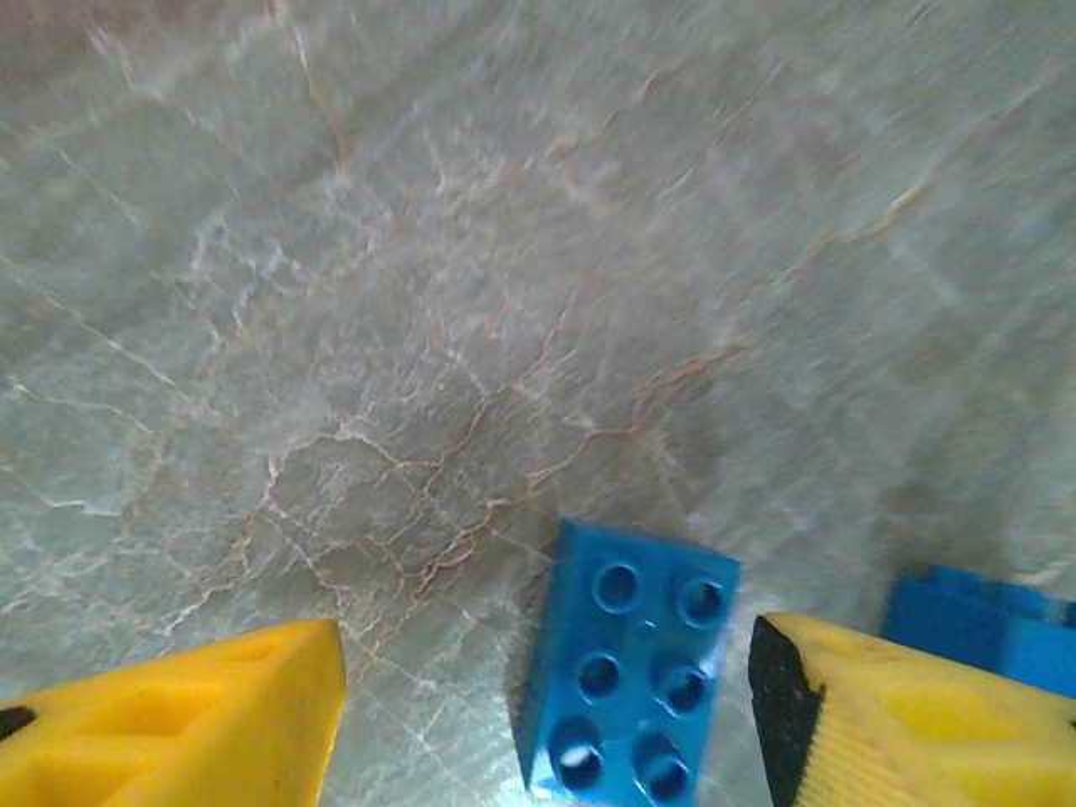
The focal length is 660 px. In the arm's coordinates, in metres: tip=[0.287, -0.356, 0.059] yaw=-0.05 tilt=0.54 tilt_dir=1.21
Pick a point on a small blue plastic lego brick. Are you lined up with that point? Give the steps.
Small blue plastic lego brick: pixel (629, 651)
Spot straight below the gripper: (503, 586)
Error right in the picture ≈ 0.020 m
Error up in the picture ≈ -0.009 m
Picture right, in the arm's axes = (cos(yaw), sin(yaw)) = (cos(-0.05), sin(-0.05)) = (0.999, -0.050)
Picture up, in the arm's axes = (-sin(yaw), cos(yaw)) = (0.050, 0.999)
Move = error right × picture right + error up × picture up = 0.020 × (0.999, -0.050) + (-0.009) × (0.050, 0.999) = (0.020, -0.010) m
Target = tip + move = (0.287, -0.356) + (0.020, -0.010) = (0.307, -0.366) m
Distance to move = √(0.020² + (-0.010)²) = 0.022 m
Lined up (within 0.02 m)? 0.022 ≥ 0.02, so no
